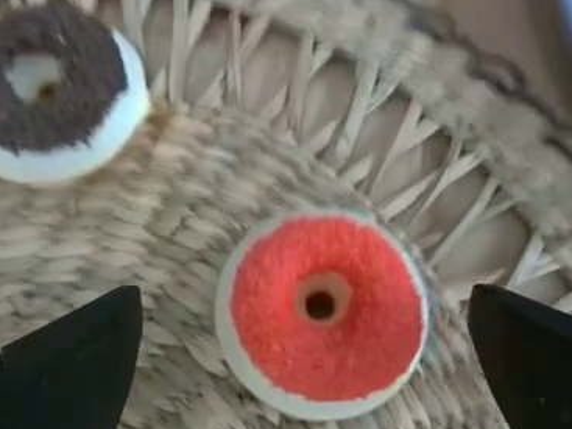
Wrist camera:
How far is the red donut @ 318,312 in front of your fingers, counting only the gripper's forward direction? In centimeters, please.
0.6 centimeters ahead.
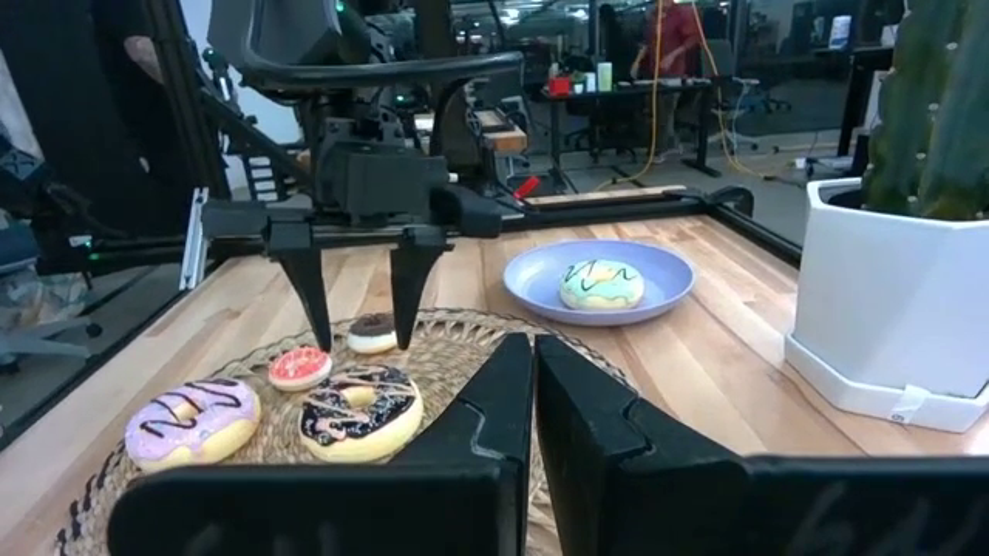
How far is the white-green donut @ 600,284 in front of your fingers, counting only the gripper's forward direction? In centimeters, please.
35.5 centimeters ahead.
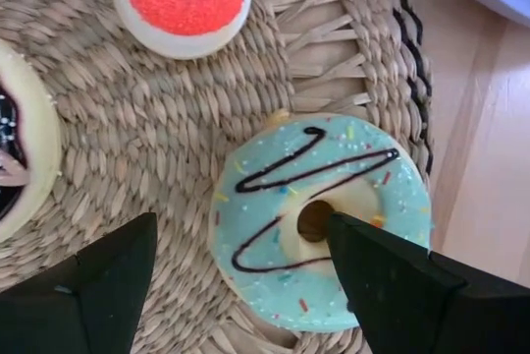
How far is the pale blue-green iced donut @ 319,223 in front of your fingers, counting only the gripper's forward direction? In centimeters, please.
1.6 centimeters ahead.
